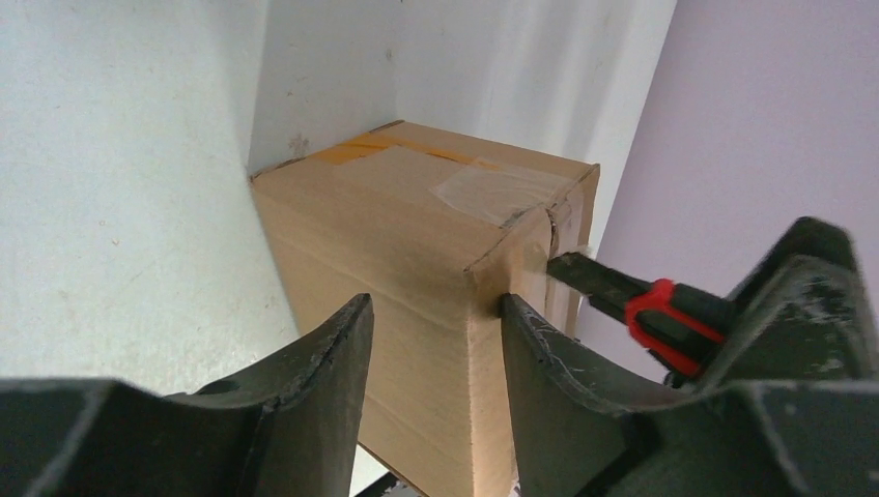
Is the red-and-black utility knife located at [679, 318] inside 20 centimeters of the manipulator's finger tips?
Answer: yes
